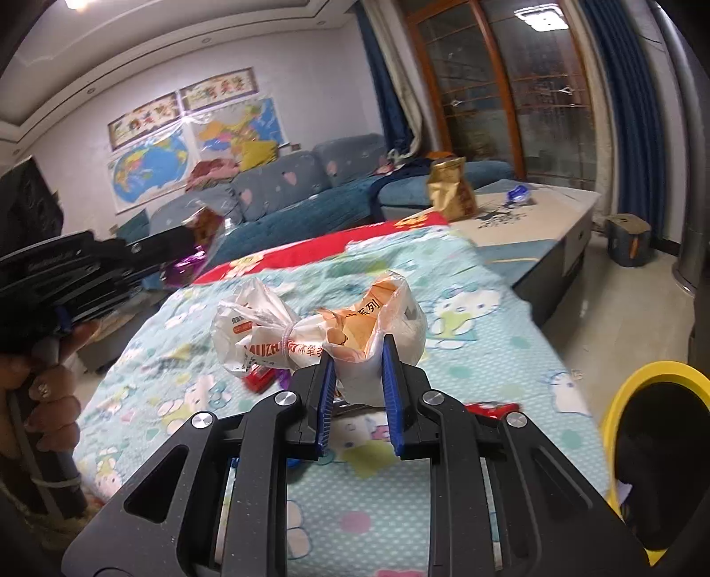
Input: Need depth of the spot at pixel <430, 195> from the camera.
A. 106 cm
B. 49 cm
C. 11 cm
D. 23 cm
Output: A.
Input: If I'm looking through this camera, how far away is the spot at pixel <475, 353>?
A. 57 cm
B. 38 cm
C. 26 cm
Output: C.
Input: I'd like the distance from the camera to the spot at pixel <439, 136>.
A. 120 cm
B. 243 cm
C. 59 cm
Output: B.
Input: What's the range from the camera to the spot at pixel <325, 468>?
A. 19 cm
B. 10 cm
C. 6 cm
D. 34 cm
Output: A.
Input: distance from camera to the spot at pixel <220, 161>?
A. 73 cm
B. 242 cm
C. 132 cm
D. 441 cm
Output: B.
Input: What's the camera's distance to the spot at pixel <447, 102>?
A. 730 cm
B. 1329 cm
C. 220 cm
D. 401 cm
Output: C.
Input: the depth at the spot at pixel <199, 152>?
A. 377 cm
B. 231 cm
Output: B.
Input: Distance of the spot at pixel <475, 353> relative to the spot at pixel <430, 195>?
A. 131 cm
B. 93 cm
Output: B.
